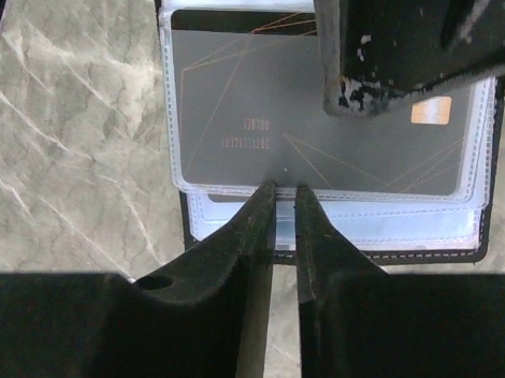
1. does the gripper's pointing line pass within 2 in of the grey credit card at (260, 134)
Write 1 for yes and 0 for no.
1
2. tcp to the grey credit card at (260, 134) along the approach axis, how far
The grey credit card at (260, 134): 1.0 cm.
